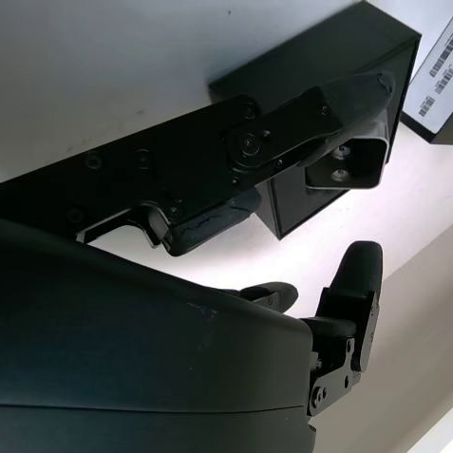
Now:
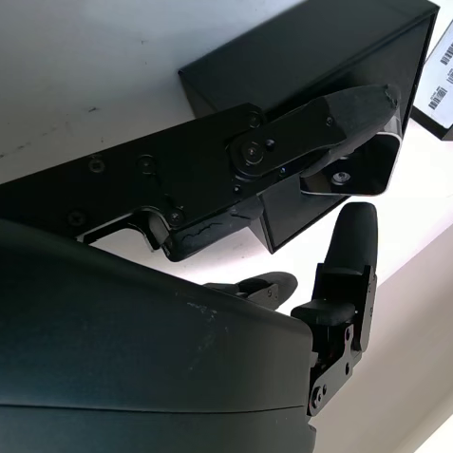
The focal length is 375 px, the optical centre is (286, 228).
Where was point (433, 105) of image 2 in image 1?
[422, 113]
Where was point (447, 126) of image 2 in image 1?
[435, 131]
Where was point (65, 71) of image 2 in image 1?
[123, 84]
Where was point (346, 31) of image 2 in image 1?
[344, 52]
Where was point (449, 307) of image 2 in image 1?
[446, 306]
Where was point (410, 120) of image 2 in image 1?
[400, 124]
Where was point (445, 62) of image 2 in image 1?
[433, 74]
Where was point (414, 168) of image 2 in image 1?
[409, 170]
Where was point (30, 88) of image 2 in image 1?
[97, 98]
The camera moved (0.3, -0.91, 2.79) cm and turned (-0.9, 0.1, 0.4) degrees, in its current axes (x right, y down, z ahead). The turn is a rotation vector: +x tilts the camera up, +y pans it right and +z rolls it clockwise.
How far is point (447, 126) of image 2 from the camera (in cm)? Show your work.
Same point in image 1: (435, 131)
Lens distortion: small
Corrected for the turn = (435, 131) rotated by (0.9, -0.1, -0.4) degrees = (434, 124)
Parallax in x = 434 - 447 = -13 px
Pixels from centre = 434 - 286 = 148 px
Depth = (focal length * move right - pixels from centre * move ahead) / parallax = (375 * 0.3 - 148 * 2.79) / (-13) = (112.5 - 412.92) / (-13) = -300.42 / (-13) = 23.1 cm
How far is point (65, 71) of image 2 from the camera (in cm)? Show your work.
Same point in image 1: (123, 84)
Lens distortion: small
Corrected for the turn = (123, 84) rotated by (0.9, -0.1, -0.4) degrees = (120, 78)
Parallax in x = 120 - 65 = 55 px
Pixels from centre = 120 - 286 = -166 px
Depth = (focal length * move right - pixels from centre * move ahead) / parallax = (375 * 0.3 - (-166) * 2.79) / 55 = (112.5 - (-463.14)) / 55 = 575.64 / 55 = 10.5 cm
